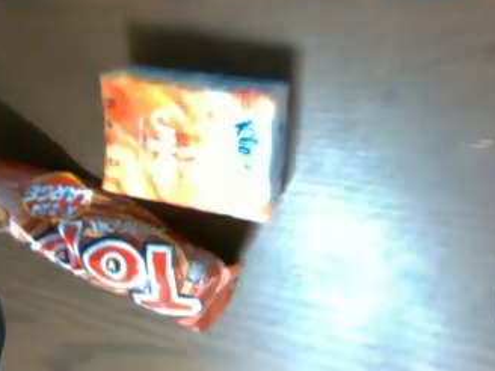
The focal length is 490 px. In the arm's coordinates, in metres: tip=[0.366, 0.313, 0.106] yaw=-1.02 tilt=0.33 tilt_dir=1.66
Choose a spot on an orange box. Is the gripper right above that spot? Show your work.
Orange box: pixel (195, 145)
Spot straight below the gripper: (327, 145)
Offset right in the image ≈ -0.045 m
Offset up in the image ≈ 0.005 m
Image right, in the arm's axes = (cos(yaw), sin(yaw)) = (cos(-1.02), sin(-1.02)) = (0.523, -0.852)
Image up, in the arm's axes = (-sin(yaw), cos(yaw)) = (0.852, 0.523)
Move = offset right * image right + offset up * image up = -0.045 * (0.523, -0.852) + 0.005 * (0.852, 0.523) = (-0.019, 0.041) m
Goal = tip + move = (0.366, 0.313) + (-0.019, 0.041) = (0.347, 0.354) m
Distance to move = sqrt((-0.019)^2 + 0.041^2) = 0.045 m
Lined up (within 0.02 m)? 0.045 >= 0.02, so no
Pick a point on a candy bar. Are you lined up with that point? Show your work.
Candy bar: pixel (67, 233)
Spot straight below the gripper: (327, 145)
Offset right in the image ≈ -0.116 m
Offset up in the image ≈ -0.049 m
Image right, in the arm's axes = (cos(yaw), sin(yaw)) = (cos(-1.02), sin(-1.02)) = (0.523, -0.852)
Image up, in the arm's axes = (-sin(yaw), cos(yaw)) = (0.852, 0.523)
Move = offset right * image right + offset up * image up = -0.116 * (0.523, -0.852) + (-0.049) * (0.852, 0.523) = (-0.102, 0.073) m
Goal = tip + move = (0.366, 0.313) + (-0.102, 0.073) = (0.264, 0.386) m
Distance to move = sqrt((-0.102)^2 + 0.073^2) = 0.125 m
Lined up (within 0.02 m)? 0.125 >= 0.02, so no
